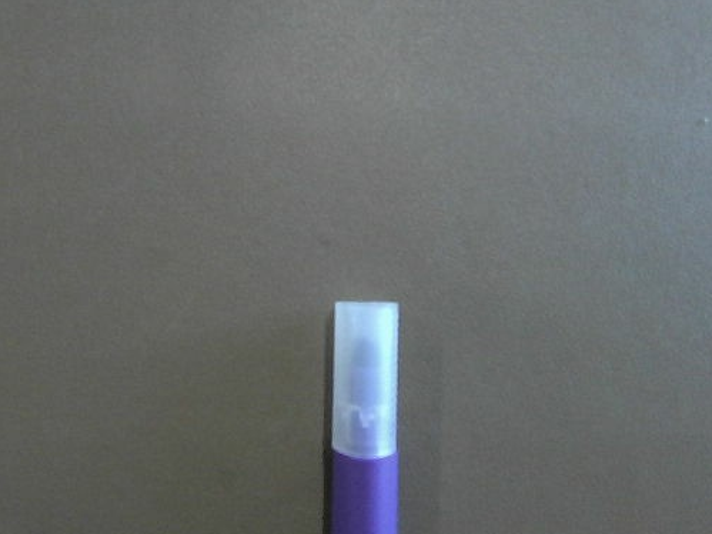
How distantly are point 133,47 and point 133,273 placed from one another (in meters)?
0.057

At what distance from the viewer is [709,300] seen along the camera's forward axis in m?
0.182

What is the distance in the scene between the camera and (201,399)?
0.162 m

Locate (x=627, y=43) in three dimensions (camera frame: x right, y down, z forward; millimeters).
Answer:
(73, -60, 180)

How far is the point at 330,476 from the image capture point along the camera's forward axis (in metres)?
0.166

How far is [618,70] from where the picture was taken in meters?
0.180

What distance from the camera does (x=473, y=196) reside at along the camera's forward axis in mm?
173

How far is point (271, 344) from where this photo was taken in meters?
0.165

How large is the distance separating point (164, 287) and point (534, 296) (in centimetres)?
9.5

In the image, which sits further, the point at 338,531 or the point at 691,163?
the point at 691,163

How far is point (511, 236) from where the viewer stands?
17.5cm

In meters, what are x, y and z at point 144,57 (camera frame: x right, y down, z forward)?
(-0.053, -0.053, 0.162)

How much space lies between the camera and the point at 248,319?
164 mm

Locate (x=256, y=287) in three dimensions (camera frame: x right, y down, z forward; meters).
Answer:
(-0.025, 0.005, 0.165)

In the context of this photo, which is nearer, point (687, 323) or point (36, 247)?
point (36, 247)

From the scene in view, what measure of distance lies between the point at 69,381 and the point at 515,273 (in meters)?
0.115

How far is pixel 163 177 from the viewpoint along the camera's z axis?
16.2 cm

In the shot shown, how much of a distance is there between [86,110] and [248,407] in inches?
3.31

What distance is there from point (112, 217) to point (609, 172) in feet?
0.426

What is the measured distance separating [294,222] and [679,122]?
108mm
